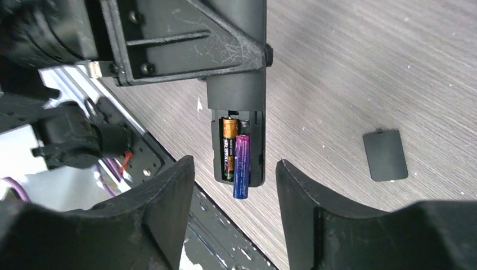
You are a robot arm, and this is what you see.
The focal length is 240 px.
The gripper needs to line up with the orange-and-black battery seen at <230, 123>; what side-to-side move does that take?
Answer: It comes to 3 millimetres to the left.
how far forward along the gripper's axis is the purple-blue battery seen at <242, 143> relative to the finger tips
Answer: Approximately 15 millimetres.
I'd like the distance from the camera to the orange-and-black battery seen at <230, 123>.
Answer: The camera is 161 millimetres from the orange-and-black battery seen at <230, 123>.
How far do I shift left or right to line up with the purple-blue battery seen at <242, 143>?
Answer: About 5 millimetres to the right, I think.
